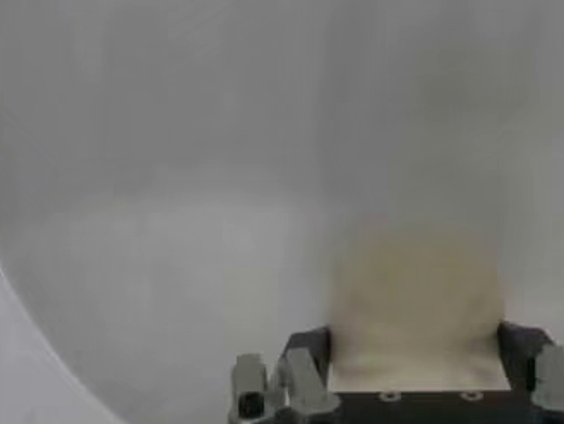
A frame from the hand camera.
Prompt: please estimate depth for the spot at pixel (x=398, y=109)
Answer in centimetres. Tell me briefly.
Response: The spot at pixel (x=398, y=109) lies at roughly 22 cm from the camera.

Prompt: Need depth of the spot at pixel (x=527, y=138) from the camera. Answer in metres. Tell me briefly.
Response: From where the picture was taken, the spot at pixel (x=527, y=138) is about 0.23 m away.

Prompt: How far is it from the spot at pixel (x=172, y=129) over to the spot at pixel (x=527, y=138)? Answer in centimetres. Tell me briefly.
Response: Between the spot at pixel (x=172, y=129) and the spot at pixel (x=527, y=138), the distance is 14 cm.

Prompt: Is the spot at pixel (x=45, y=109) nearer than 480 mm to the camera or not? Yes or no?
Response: yes

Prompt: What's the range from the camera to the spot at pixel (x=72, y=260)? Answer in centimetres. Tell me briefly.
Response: From the viewpoint of this photo, the spot at pixel (x=72, y=260) is 22 cm away.

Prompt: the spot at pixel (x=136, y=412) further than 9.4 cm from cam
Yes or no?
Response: yes

